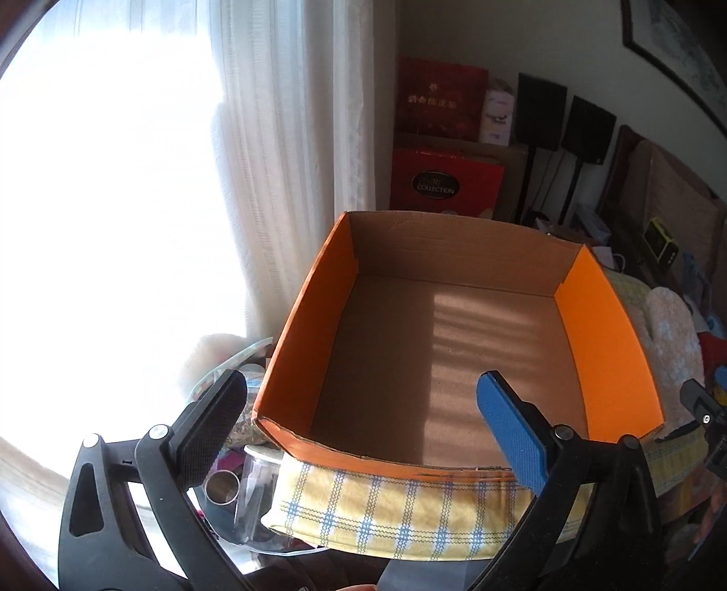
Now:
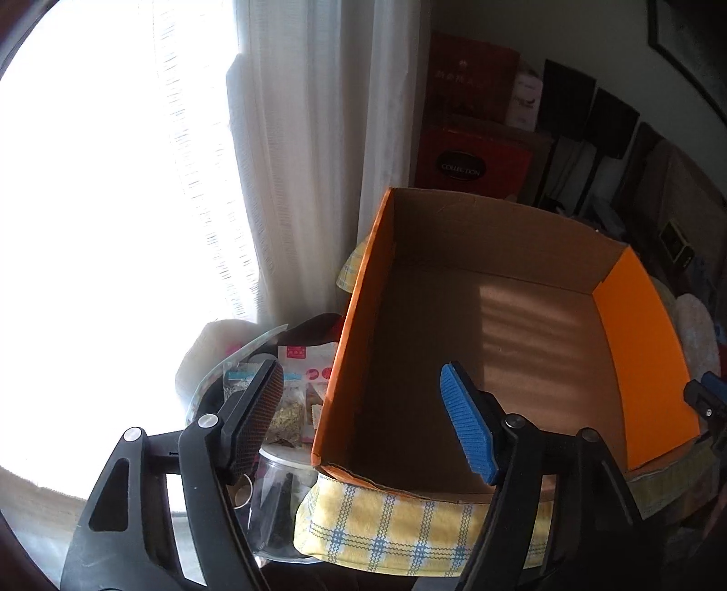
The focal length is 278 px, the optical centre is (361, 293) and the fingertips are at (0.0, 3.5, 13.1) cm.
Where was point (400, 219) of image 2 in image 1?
[357, 239]
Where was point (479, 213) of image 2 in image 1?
[429, 228]
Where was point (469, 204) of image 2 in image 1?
[418, 221]
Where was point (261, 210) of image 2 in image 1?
[244, 236]
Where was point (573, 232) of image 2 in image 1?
[525, 238]
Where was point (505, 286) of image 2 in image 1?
[460, 293]
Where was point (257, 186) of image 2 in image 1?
[240, 215]
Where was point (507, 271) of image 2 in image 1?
[463, 279]
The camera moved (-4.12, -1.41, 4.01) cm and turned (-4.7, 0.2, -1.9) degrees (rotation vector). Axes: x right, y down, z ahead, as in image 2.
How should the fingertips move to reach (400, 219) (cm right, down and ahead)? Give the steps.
Same point in image 1: (357, 239)
Lens distortion: small
Corrected for the turn = (357, 239) rotated by (4.7, -0.2, 1.9) degrees = (358, 215)
Shift in x = 358 − 400 = -42 px
Pixels from centre = 358 − 361 = -3 px
Depth = (focal length × move right − pixels from centre × move ahead) / shift = (278 × (-4.12) − (-3) × 4.01) / (-42) = (-1145.36 − (-12.03)) / (-42) = -1133.33 / (-42) = 27.0 cm
Right of the camera ≈ 3.9 cm
Down from the camera ≈ -7.4 cm
Offset = (right, down, depth) − fingertips = (3.9, -7.4, 27.0) − (0.0, 3.5, 13.1) = (3.9, -10.9, 13.9) cm
Between the fingers? no
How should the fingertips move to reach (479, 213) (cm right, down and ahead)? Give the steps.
Same point in image 1: (429, 228)
Lens distortion: too large to triangulate
Depth by eye ≈ 23.3 cm
Right of the camera ≈ 10.9 cm
Down from the camera ≈ -7.4 cm
Offset = (right, down, depth) − fingertips = (10.9, -7.4, 23.3) − (0.0, 3.5, 13.1) = (10.9, -10.9, 10.2) cm
Between the fingers? no
